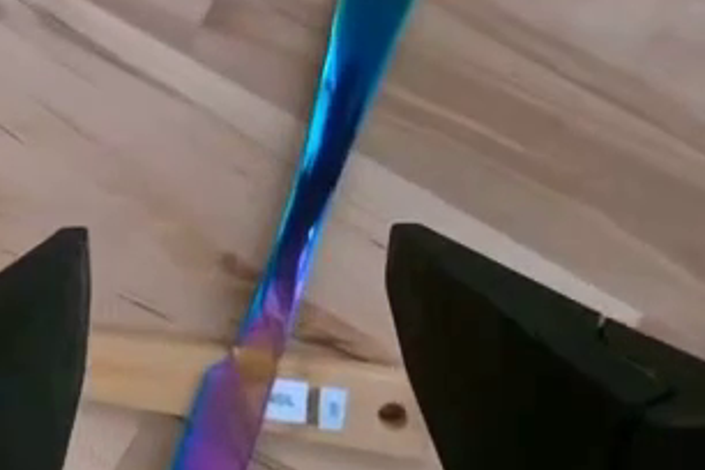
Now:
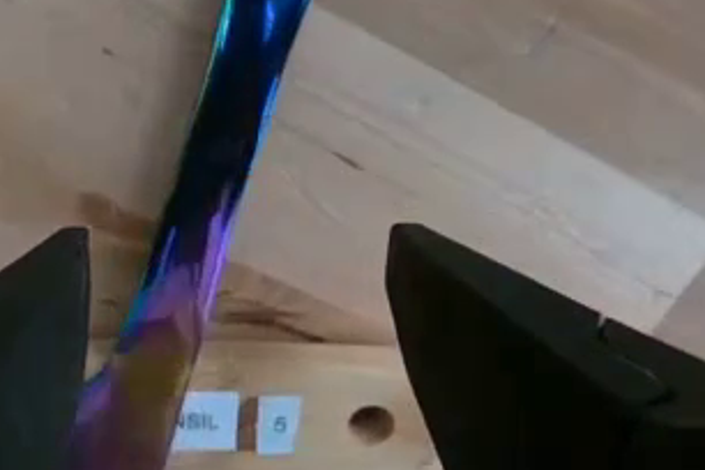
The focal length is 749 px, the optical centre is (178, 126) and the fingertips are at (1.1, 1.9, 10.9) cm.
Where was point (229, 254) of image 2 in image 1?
[304, 294]
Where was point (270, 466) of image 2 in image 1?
[328, 439]
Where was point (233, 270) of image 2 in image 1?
[309, 308]
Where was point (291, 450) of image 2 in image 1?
[341, 427]
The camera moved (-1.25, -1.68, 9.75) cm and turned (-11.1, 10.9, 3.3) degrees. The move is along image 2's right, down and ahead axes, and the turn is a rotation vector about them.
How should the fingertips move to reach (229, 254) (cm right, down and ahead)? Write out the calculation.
Same point in image 1: (304, 294)
Lens distortion: small
Without the rotation = (304, 294) rotated by (11.1, -10.9, -3.3) degrees = (164, 141)
Shift in y = 141 - 254 = -113 px
Pixels from centre = 141 - 126 = 15 px
Depth = (focal length · move down - pixels from centre · move ahead) / shift = (749 · (-1.68) - 15 · 9.75) / (-113) = (-1258.32 - 146.25) / (-113) = -1404.57 / (-113) = 12.4 cm
Right of the camera = (x - centre x) · depth / focal length = (229 - 178) · 12.4 / 749 = 0.8 cm
Down from the camera = (y - centre y) · depth / focal length = (254 - 126) · 12.4 / 749 = 2.1 cm
From the fingertips = (right, down, depth) - fingertips = (0.8, 2.1, 12.4) - (1.1, 1.9, 10.9) = (-0.3, 0.2, 1.5) cm
Between the fingers? maybe
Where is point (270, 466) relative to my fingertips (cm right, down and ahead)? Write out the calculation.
Same point in image 1: (328, 439)
Lens distortion: small
Without the rotation = (328, 439) rotated by (11.1, -10.9, -3.3) degrees = (191, 270)
Shift in y = 270 - 466 = -196 px
Pixels from centre = 270 - 126 = 144 px
Depth = (focal length · move down - pixels from centre · move ahead) / shift = (749 · (-1.68) - 144 · 9.75) / (-196) = (-1258.32 - 1404) / (-196) = -2662.32 / (-196) = 13.6 cm
Right of the camera = (x - centre x) · depth / focal length = (270 - 178) · 13.6 / 749 = 1.7 cm
Down from the camera = (y - centre y) · depth / focal length = (466 - 126) · 13.6 / 749 = 6.2 cm
From the fingertips = (right, down, depth) - fingertips = (1.7, 6.2, 13.6) - (1.1, 1.9, 10.9) = (0.6, 4.3, 2.7) cm
Between the fingers? no
